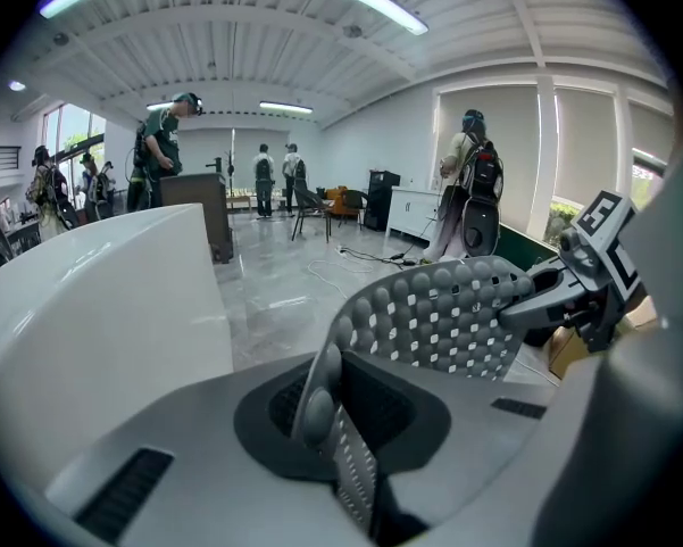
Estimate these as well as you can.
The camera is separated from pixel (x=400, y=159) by 107 inches.
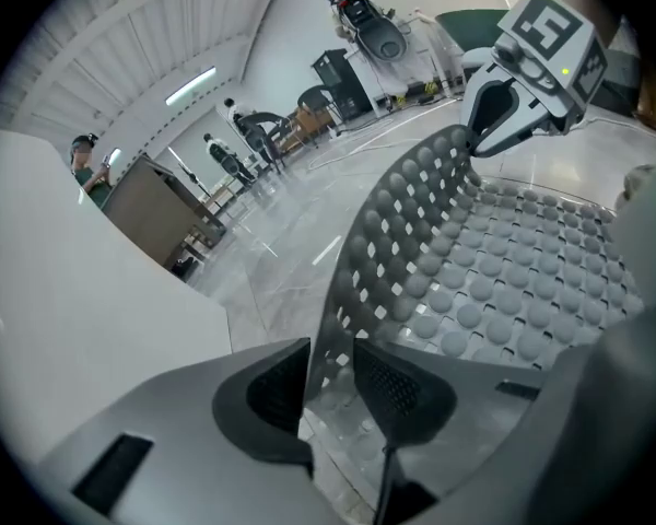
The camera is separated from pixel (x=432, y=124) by 17 inches.
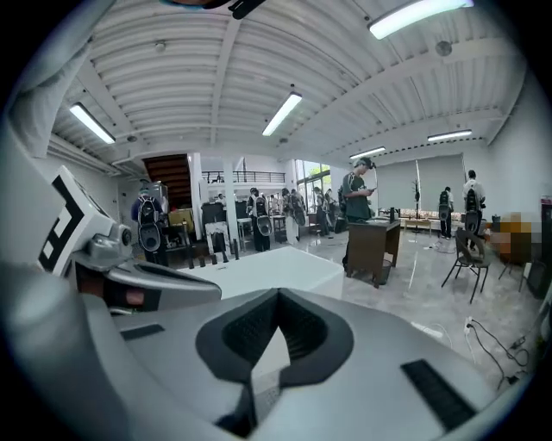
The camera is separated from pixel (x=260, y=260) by 45 inches.
